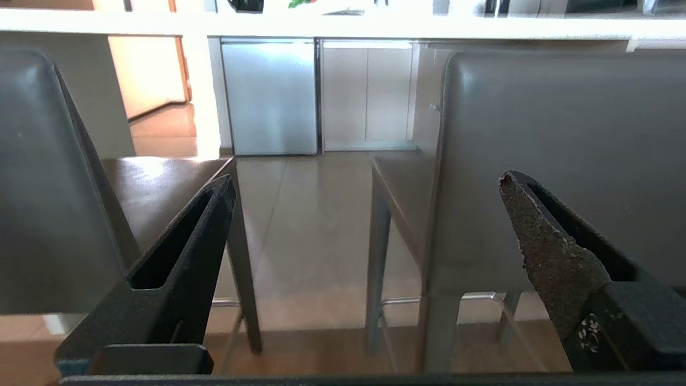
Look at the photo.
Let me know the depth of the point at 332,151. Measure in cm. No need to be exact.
258 centimeters
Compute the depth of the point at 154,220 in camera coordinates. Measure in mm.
461 millimeters
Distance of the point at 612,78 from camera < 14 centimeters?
Nope
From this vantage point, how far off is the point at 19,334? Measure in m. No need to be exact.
0.99 meters
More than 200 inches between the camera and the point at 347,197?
Nope
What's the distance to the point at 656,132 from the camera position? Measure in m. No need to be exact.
0.31 meters
